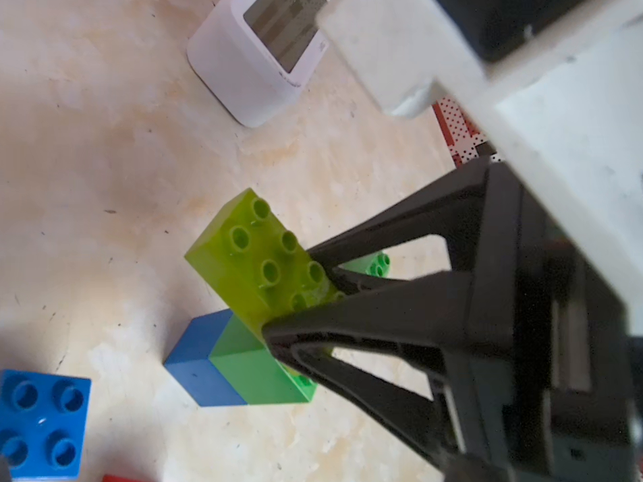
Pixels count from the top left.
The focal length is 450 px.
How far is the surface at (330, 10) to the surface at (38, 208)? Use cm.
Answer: approximately 16.7 cm
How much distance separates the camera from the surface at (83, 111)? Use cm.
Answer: approximately 22.1 cm
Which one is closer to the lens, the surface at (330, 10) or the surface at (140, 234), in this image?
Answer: the surface at (330, 10)
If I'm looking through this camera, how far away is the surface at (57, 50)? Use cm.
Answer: approximately 21.6 cm
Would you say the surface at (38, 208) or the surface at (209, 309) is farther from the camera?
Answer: the surface at (209, 309)
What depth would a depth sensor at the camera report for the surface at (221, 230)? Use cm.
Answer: approximately 15.4 cm
